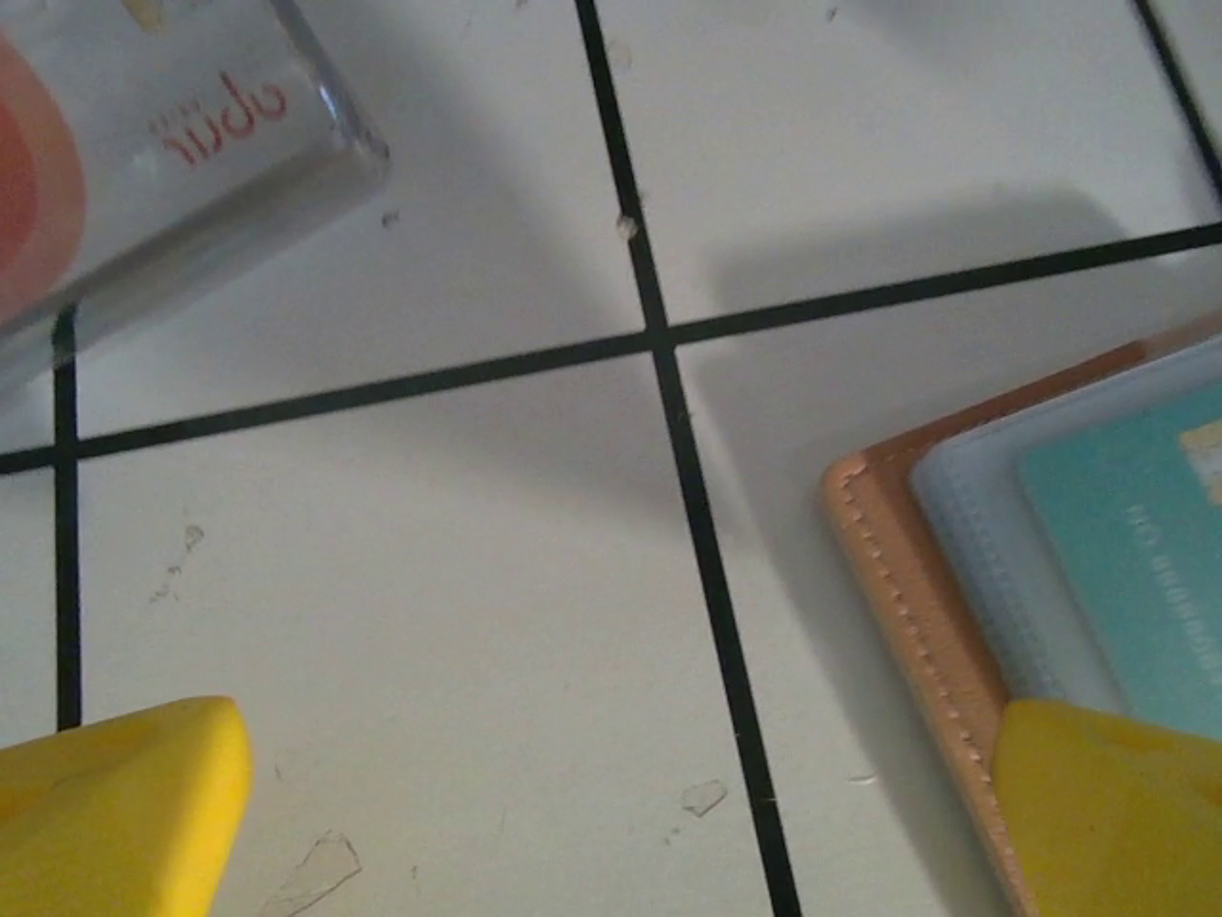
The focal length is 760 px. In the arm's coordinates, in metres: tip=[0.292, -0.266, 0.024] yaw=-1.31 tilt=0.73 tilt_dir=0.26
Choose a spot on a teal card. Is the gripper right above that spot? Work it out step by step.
Teal card: at (1127, 491)
Where the gripper would land: (617, 727)
Offset right in the image ~ 0.071 m
Offset up in the image ~ 0.032 m
Image right, in the arm's axes = (cos(yaw), sin(yaw)) = (cos(-1.31), sin(-1.31)) = (0.258, -0.966)
Image up, in the arm's axes = (-sin(yaw), cos(yaw)) = (0.966, 0.258)
Move = offset right * image right + offset up * image up = 0.071 * (0.258, -0.966) + 0.032 * (0.966, 0.258) = (0.049, -0.060) m
New position = tip + move = (0.292, -0.266) + (0.049, -0.060) = (0.341, -0.326) m
Length of the move = sqrt(0.049**2 + (-0.060)**2) = 0.077 m
Lined up (within 0.02 m)? 0.077 >= 0.02, so no
